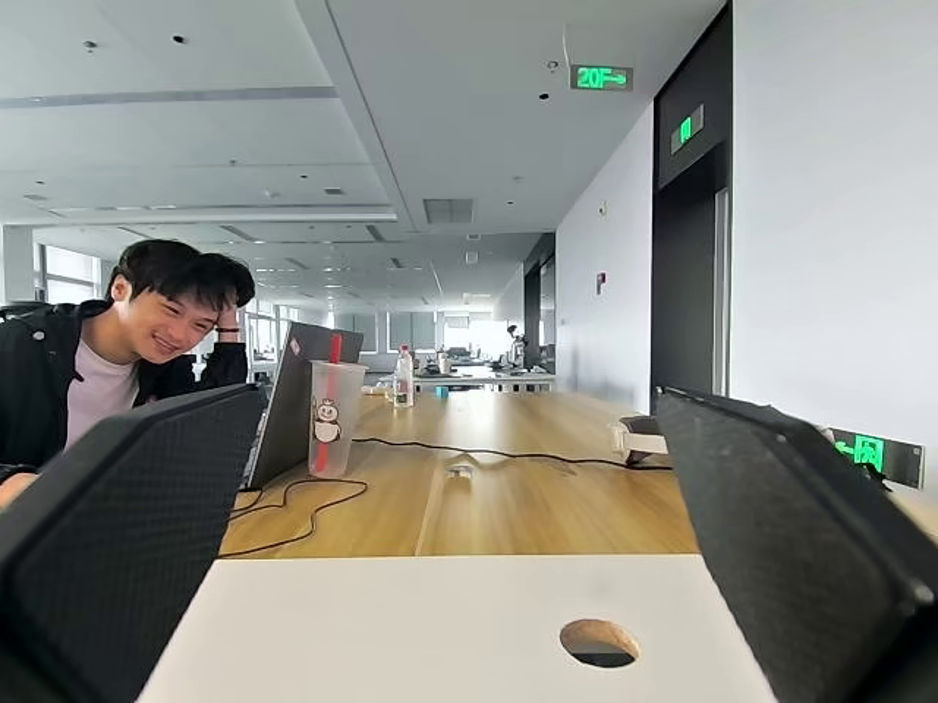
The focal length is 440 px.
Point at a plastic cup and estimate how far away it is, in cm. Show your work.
Position in the image: (337, 381)
Endpoints: (309, 419), (356, 420)
Span in pixels = √((356 − 309)² + (420 − 419)²) = 47 px
Real span ≈ 6.5 cm
Distance = focal length × real span ÷ span in pixels = 440 × 6.5 ÷ 47 = 60.9 cm
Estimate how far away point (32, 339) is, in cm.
72.4
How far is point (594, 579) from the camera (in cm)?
35.1
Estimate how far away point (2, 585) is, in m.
0.04
